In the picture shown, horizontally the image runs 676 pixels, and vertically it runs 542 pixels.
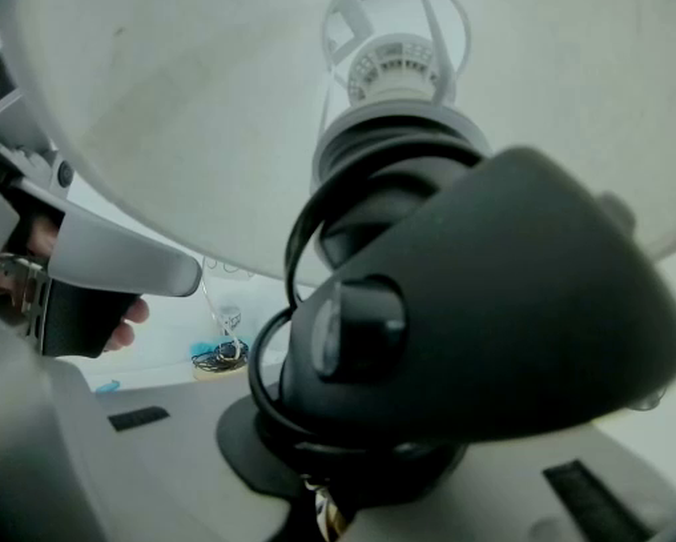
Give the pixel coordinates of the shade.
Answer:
[185,75]

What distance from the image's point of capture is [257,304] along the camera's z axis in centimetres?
71.0

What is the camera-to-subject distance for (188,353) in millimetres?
505

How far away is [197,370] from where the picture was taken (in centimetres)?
41.6

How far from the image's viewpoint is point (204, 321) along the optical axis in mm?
559

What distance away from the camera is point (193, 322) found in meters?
0.53

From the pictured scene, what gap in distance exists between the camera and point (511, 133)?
0.32 meters

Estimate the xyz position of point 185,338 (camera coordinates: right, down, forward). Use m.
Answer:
(-0.448, 0.206, 0.507)

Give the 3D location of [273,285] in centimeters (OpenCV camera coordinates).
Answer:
(-21.9, 5.1, 66.9)

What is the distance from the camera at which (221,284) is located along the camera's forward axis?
0.61 meters

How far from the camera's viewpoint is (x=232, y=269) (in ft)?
1.40
